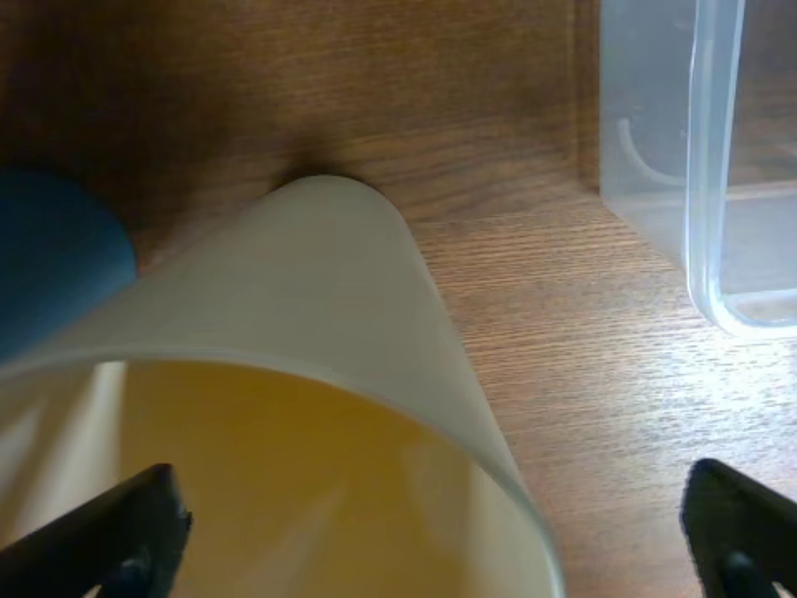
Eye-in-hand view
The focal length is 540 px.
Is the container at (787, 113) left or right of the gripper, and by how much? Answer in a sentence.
The lateral offset of the container at (787, 113) from the gripper fingertips is 14.1 centimeters right.

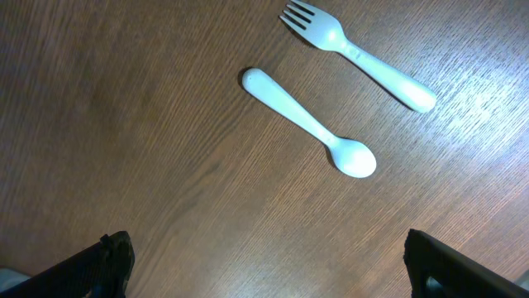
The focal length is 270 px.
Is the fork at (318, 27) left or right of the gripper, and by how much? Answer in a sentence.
The lateral offset of the fork at (318, 27) from the gripper fingertips is 4.5 centimeters right.

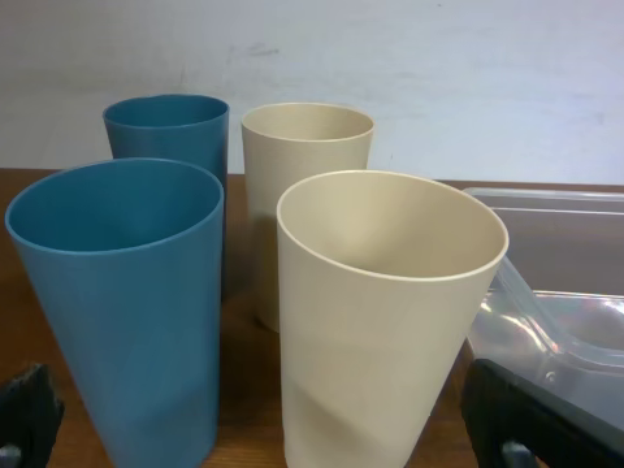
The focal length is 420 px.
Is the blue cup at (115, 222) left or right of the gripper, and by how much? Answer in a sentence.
The lateral offset of the blue cup at (115, 222) from the gripper fingertips is 8.1 centimeters left.

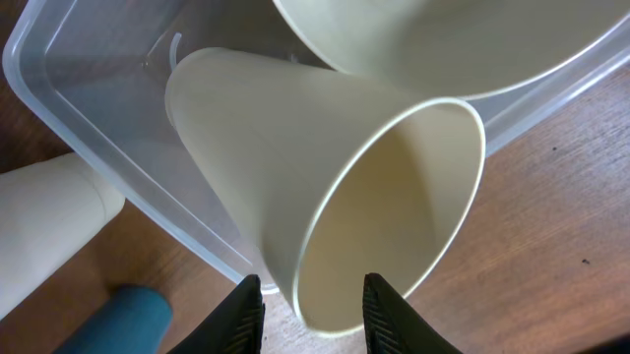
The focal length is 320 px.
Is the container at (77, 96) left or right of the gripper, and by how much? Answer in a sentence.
The lateral offset of the container at (77, 96) from the gripper fingertips is 13.6 centimeters left.

